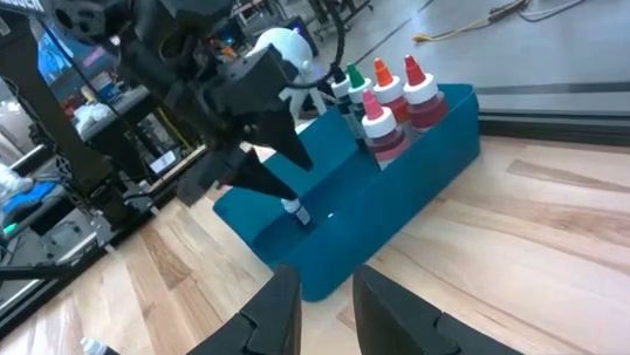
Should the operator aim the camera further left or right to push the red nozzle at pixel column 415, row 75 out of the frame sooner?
left
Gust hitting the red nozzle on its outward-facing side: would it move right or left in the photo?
left
